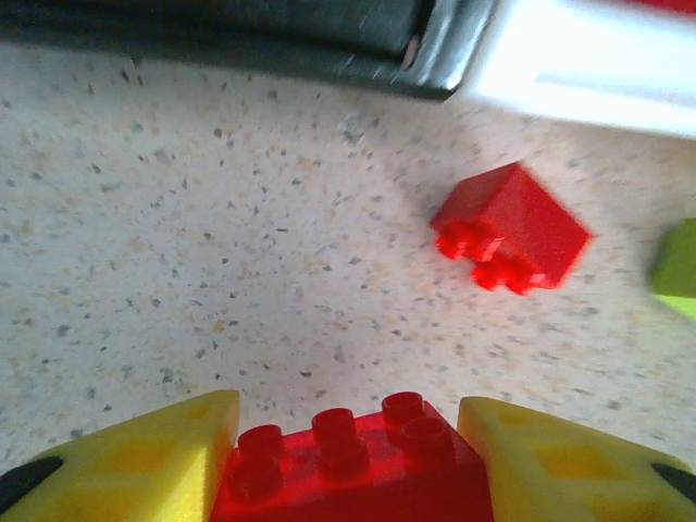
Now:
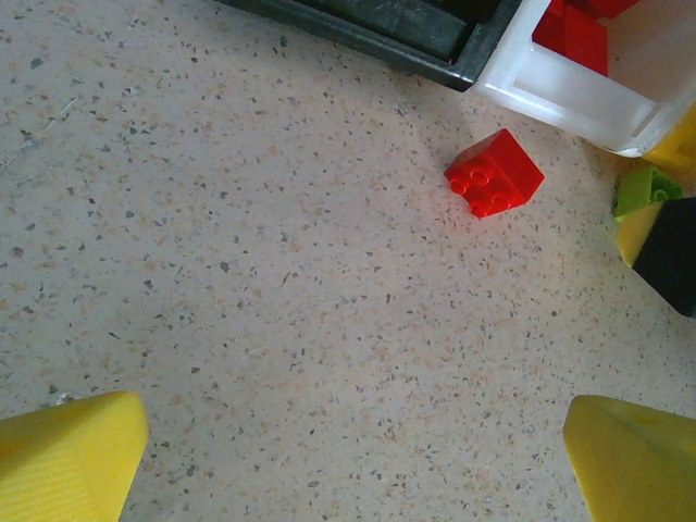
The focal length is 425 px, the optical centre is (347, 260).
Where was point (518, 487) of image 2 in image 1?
out of view
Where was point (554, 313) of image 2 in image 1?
[614, 405]
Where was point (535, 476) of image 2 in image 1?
out of view
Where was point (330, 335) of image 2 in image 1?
hidden
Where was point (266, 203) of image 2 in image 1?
[134, 330]
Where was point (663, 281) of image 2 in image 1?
out of view
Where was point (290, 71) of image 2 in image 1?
[154, 106]
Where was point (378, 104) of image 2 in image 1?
[312, 131]
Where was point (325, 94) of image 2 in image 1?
[218, 132]
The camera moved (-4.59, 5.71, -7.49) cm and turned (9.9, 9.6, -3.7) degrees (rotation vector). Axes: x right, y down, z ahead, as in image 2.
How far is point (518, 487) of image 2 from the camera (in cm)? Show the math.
In image 1: out of view, so can't triangulate
Depth by eye ≈ 20.6 cm
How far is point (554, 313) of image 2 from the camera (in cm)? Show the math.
In image 1: (614, 405)
Lens distortion: small
Without the rotation = (614, 405) rotated by (-9.9, -9.6, 3.7) degrees = (528, 491)
Parallax in y = 491 - 313 = 178 px
Pixels from centre = 491 - 260 = 231 px
Depth = (focal length · move down - pixels from centre · move ahead) / parallax = (425 · 5.71 - 231 · (-7.49)) / 178 = (2426.75 - (-1730.19)) / 178 = 4156.94 / 178 = 23.4 cm
